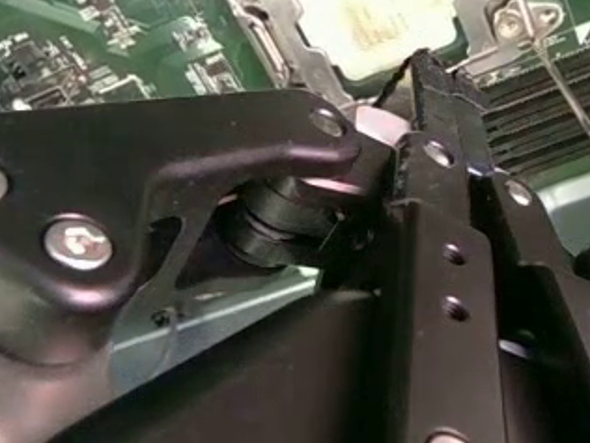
The spot at x=8, y=316 is at a depth of 0.070 m.
When the spot at x=546, y=109 and the spot at x=518, y=260 are compared by distance to the camera, the closer is the spot at x=518, y=260.
The camera is separated from the spot at x=252, y=406 by 0.070 m.
